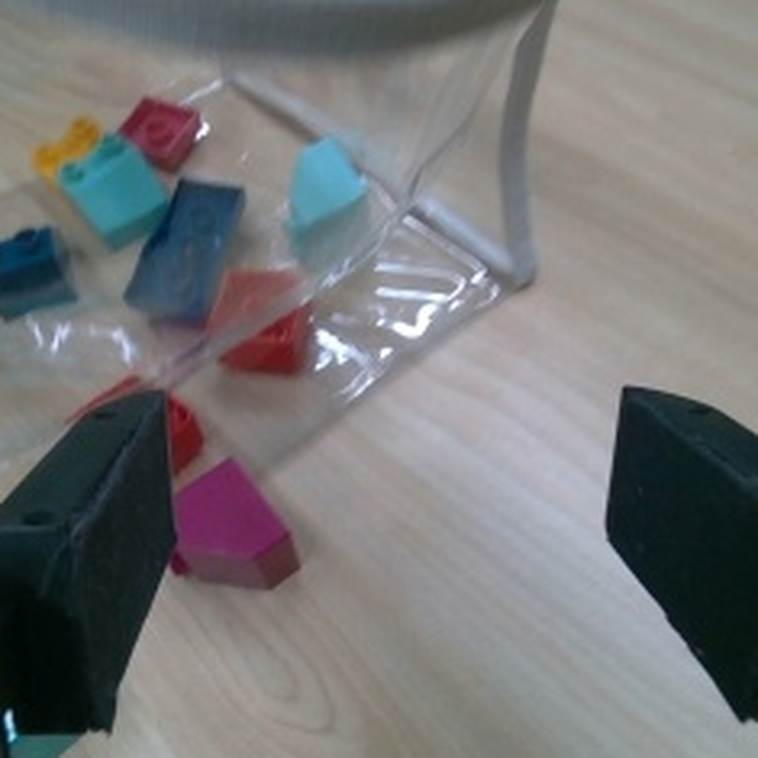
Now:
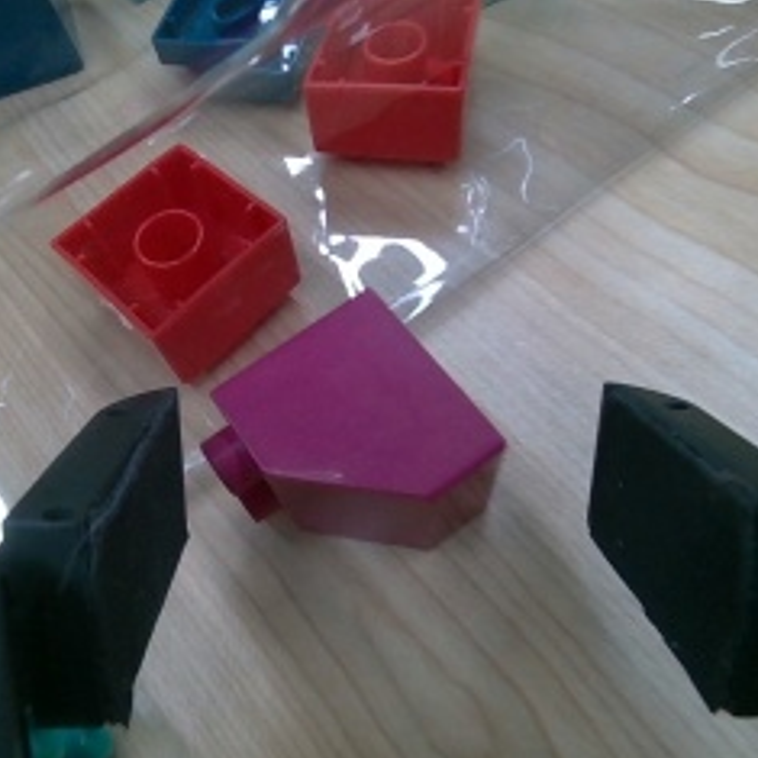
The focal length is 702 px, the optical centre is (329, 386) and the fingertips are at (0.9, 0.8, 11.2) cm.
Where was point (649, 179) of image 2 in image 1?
[405, 380]
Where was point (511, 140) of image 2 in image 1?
[332, 355]
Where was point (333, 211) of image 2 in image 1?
[229, 399]
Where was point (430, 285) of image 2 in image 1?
[280, 442]
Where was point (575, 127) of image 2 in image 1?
[368, 347]
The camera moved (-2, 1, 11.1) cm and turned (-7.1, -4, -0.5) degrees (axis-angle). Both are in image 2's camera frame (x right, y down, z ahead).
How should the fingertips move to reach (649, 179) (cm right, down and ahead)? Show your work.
Match in image 1: (405, 380)
Lens distortion: small
Without the rotation = (405, 380) rotated by (7.1, 4, 0.5) degrees = (456, 293)
Parallax in x = 456 − 649 = -193 px
Pixels from centre = 456 − 329 = 127 px
Depth = (focal length × move right − pixels from centre × move ahead) ÷ parallax = (702 × (-2) − 127 × 11.1) ÷ (-193) = (-1404 − 1409.7) ÷ (-193) = -2813.7 ÷ (-193) = 14.6 cm
Right of the camera = (x − centre x) × depth ÷ focal length = (649 − 329) × 14.6 ÷ 702 = 6.7 cm
Down from the camera = (y − centre y) × depth ÷ focal length = (179 − 386) × 14.6 ÷ 702 = -4.3 cm
From the fingertips = (right, down, depth) − fingertips = (6.7, -4.3, 14.6) − (0.9, 0.8, 11.2) = (5.8, -5.1, 3.4) cm
Between the fingers? no
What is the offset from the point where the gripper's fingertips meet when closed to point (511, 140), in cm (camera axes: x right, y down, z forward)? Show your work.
Match in image 1: (332, 355)
Lens distortion: small
Without the rotation = (332, 355) rotated by (7.1, 4, 0.5) degrees = (382, 267)
Parallax in x = 382 − 511 = -129 px
Pixels from centre = 382 − 329 = 53 px
Depth = (focal length × move right − pixels from centre × move ahead) ÷ parallax = (702 × (-2) − 53 × 11.1) ÷ (-129) = (-1404 − 588.3) ÷ (-129) = -1992.3 ÷ (-129) = 15.4 cm
Right of the camera = (x − centre x) × depth ÷ focal length = (511 − 329) × 15.4 ÷ 702 = 4.0 cm
Down from the camera = (y − centre y) × depth ÷ focal length = (140 − 386) × 15.4 ÷ 702 = -5.4 cm
From the fingertips = (right, down, depth) − fingertips = (4.0, -5.4, 15.4) − (0.9, 0.8, 11.2) = (3.1, -6.2, 4.2) cm
Between the fingers? no
